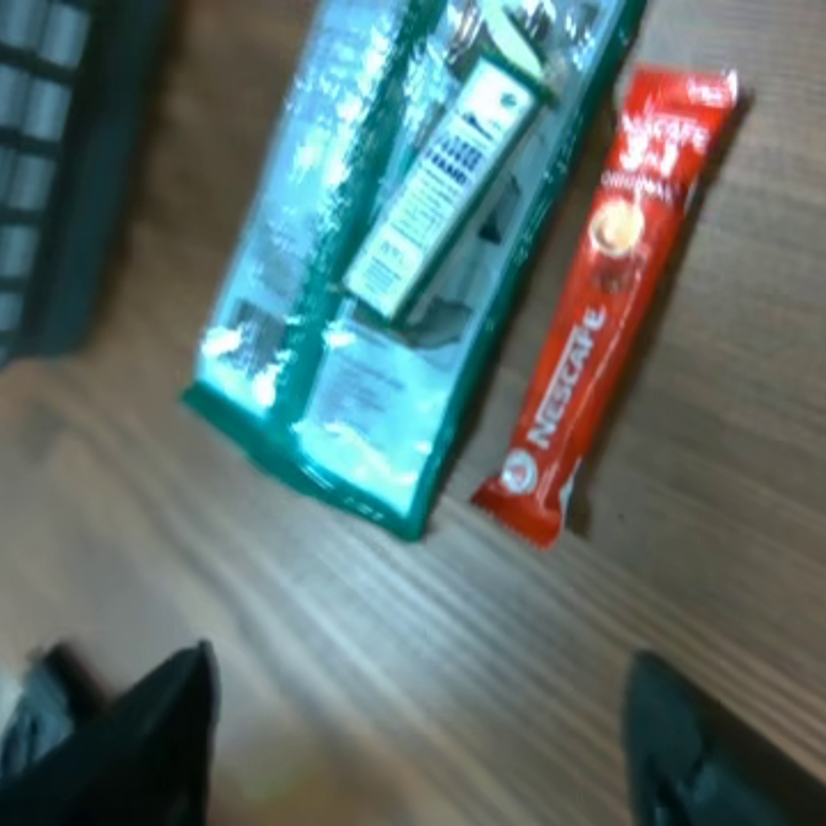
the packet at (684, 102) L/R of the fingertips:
Right
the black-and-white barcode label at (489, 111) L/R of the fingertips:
Right
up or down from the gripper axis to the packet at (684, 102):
Up
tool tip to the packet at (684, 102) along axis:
16.9 cm
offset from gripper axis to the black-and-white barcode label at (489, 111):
2.0 cm to the right, 6.1 cm up
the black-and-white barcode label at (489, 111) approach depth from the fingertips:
17.1 cm
